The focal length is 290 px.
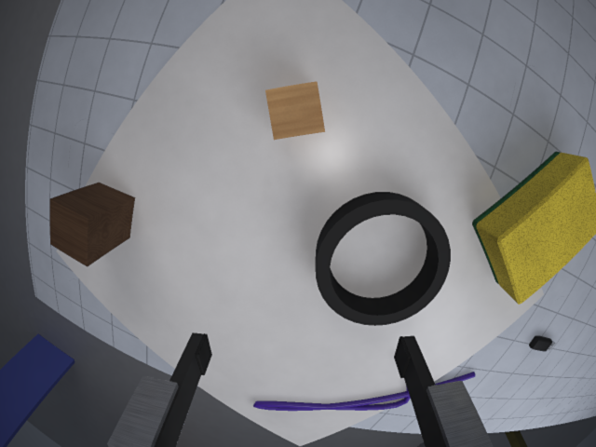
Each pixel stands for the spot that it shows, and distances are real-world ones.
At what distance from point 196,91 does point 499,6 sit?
244 millimetres

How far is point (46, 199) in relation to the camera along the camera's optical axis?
0.212 m

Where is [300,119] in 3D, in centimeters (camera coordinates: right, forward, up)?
(0.1, 15.2, 5.8)

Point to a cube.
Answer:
[295,110]

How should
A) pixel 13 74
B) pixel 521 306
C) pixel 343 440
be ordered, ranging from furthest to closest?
1. pixel 343 440
2. pixel 13 74
3. pixel 521 306

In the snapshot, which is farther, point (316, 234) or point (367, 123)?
point (316, 234)

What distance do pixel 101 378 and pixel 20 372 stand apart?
0.541 meters

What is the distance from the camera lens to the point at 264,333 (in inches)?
9.28

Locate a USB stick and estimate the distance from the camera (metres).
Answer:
(541, 344), 0.220 metres

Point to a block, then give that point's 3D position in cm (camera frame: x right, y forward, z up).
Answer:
[90,222], at (-13.4, 15.2, 0.1)

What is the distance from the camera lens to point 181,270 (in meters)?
0.221

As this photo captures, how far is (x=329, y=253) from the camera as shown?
182 millimetres

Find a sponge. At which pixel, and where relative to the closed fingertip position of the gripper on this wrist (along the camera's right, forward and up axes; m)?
(539, 224), offset (0.165, 0.022, 0.059)

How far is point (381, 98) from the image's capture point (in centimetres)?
17.1

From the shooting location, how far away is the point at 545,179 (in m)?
0.157

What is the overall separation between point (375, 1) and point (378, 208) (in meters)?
0.144

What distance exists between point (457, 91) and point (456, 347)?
22.8cm

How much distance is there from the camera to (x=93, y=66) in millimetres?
171

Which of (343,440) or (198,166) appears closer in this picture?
(198,166)

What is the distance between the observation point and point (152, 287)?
230mm

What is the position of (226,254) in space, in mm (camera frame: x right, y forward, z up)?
(-54, 214, -24)
